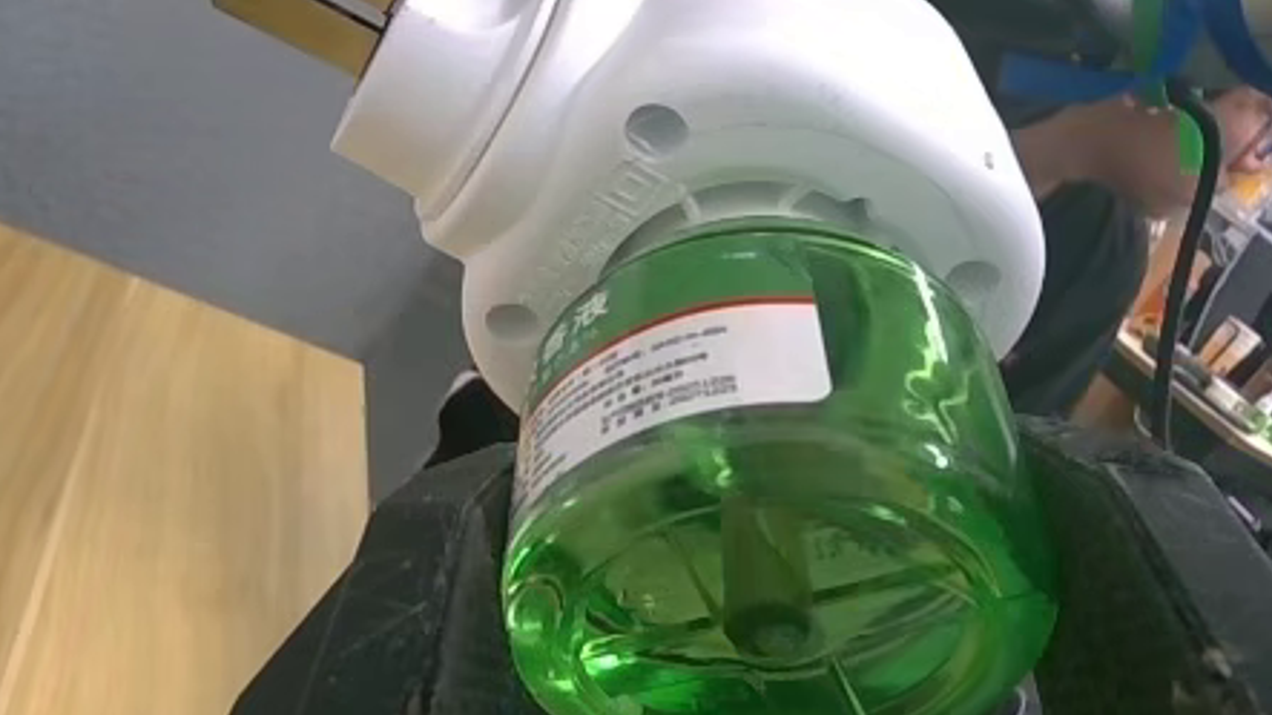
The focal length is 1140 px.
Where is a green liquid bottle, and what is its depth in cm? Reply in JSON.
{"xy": [779, 561], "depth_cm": 8.4}
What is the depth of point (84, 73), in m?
0.638
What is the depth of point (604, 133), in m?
0.100
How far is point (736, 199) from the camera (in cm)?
10.1
